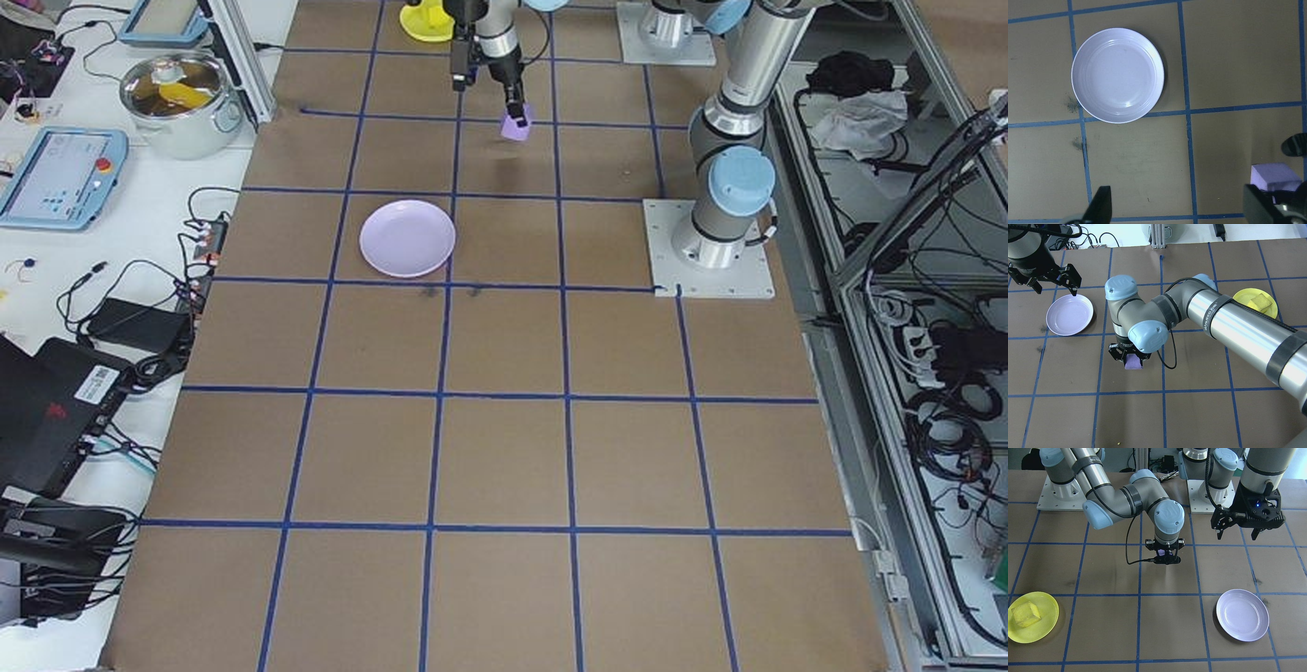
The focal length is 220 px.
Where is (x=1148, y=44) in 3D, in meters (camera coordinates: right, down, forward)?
(-0.024, -0.138, 0.450)

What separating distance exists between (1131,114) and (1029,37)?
0.963 ft

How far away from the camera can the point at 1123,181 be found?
0.495 m

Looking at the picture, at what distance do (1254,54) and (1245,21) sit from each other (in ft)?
0.234

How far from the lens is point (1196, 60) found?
18.15 inches

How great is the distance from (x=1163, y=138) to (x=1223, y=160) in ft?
0.458

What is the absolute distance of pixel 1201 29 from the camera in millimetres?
455

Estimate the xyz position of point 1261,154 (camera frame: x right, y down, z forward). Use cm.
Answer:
(21.7, 9.5, 46.4)

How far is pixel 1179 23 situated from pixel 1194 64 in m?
0.092

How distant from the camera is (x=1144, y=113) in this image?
0.451 m

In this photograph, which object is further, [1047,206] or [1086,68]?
[1047,206]

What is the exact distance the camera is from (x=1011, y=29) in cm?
49.2

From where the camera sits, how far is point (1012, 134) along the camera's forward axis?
51.1cm

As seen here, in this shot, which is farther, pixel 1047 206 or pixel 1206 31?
pixel 1047 206

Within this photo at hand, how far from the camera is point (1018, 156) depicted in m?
0.514

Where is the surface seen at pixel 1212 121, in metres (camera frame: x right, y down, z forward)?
(0.113, 0.023, 0.468)

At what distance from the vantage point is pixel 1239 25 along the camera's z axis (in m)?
0.448

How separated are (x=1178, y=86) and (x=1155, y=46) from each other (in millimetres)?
103

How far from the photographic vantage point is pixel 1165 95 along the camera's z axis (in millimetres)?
472

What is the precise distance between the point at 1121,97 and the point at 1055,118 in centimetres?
16.6
